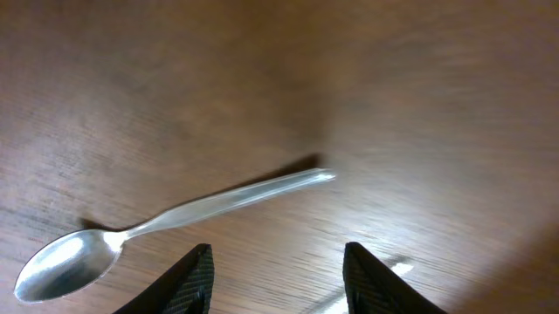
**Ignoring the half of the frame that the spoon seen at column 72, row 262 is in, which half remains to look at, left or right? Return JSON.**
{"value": "right"}

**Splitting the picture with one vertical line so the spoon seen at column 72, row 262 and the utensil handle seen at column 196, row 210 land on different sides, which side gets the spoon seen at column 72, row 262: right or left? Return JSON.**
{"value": "left"}

